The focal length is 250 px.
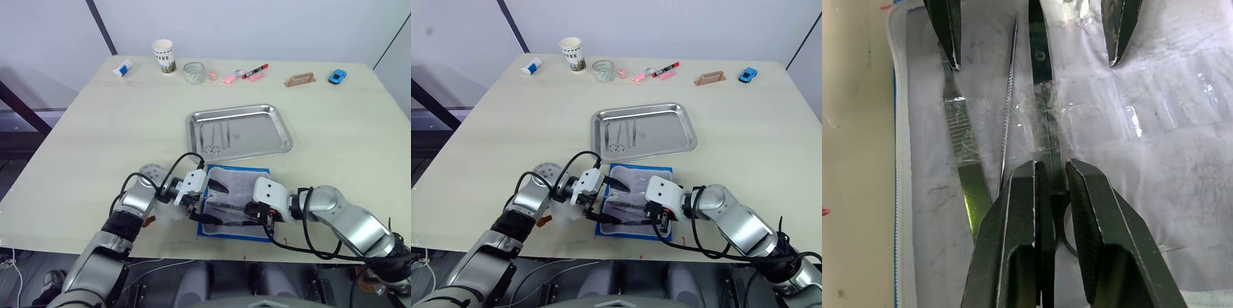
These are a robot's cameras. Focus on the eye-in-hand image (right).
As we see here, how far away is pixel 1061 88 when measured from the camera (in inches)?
4.77

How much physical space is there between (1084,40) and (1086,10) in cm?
1.8

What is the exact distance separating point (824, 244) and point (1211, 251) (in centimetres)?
16.4

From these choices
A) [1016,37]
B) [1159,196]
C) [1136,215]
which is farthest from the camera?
[1016,37]

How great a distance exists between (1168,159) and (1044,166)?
5.5 centimetres

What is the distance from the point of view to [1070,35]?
127 mm

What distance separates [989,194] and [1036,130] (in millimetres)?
36

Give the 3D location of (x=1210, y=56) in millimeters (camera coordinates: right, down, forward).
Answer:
(86, -45, 116)

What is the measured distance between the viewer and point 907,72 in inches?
5.05

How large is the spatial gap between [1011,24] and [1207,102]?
0.335ft

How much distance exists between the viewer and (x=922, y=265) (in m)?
0.104

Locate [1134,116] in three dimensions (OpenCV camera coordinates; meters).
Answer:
(0.049, -0.016, 0.116)

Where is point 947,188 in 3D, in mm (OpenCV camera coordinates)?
(-35, 16, 110)

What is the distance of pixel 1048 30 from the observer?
0.421 ft

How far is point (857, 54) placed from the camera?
13.7cm

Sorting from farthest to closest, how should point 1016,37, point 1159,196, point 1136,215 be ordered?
point 1016,37
point 1159,196
point 1136,215

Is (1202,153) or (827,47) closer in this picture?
(1202,153)

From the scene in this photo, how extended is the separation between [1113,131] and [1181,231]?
0.051m

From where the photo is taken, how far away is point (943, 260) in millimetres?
104

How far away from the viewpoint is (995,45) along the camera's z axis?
12.7cm

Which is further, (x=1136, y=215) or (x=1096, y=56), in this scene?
(x=1096, y=56)

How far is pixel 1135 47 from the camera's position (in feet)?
0.403

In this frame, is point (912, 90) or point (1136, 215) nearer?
point (1136, 215)
